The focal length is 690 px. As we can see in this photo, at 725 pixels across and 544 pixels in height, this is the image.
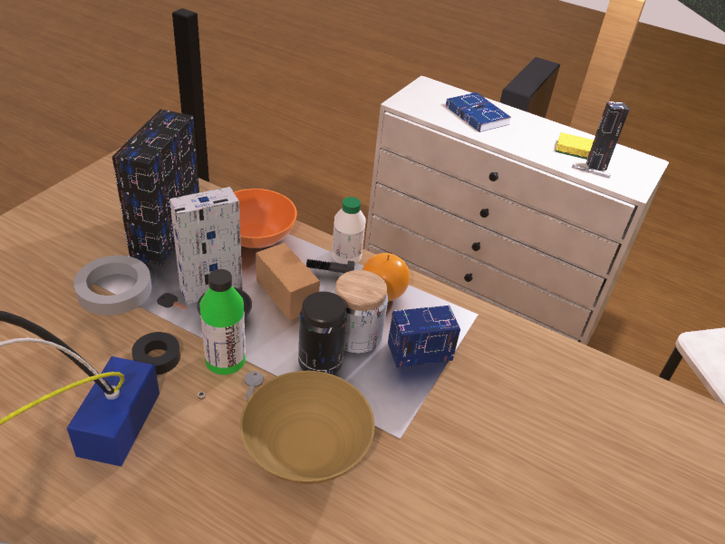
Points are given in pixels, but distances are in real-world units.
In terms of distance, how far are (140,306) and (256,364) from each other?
21.6 centimetres

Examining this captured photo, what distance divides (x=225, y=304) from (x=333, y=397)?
0.191 meters

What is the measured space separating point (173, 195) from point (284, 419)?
0.425 m

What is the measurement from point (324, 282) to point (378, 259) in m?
0.109

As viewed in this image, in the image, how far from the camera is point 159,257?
1.123m

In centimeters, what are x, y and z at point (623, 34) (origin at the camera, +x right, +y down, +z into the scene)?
(76.9, -70.0, 203.9)

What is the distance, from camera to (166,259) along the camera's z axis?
1146mm

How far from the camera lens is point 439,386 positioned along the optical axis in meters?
0.995

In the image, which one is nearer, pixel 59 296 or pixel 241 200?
pixel 59 296

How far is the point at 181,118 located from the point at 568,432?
0.756m

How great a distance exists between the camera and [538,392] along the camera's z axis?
1003mm

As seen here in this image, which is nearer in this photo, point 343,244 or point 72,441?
point 72,441

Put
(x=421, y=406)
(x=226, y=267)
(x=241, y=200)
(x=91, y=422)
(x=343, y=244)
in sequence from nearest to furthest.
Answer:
(x=91, y=422) < (x=421, y=406) < (x=226, y=267) < (x=343, y=244) < (x=241, y=200)

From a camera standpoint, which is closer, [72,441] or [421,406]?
[72,441]

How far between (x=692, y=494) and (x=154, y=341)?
0.754 metres

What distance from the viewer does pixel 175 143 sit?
1.080m

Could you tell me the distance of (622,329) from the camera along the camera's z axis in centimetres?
244.4

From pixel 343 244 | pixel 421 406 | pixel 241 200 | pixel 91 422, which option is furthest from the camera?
pixel 241 200

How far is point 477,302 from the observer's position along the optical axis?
1136 mm

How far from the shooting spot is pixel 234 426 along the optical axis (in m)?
0.914

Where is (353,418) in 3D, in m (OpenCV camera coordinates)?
(-0.011, 0.192, 0.908)

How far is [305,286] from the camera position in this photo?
103.9cm

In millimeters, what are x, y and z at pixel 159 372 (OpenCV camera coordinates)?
(-283, 139, 965)
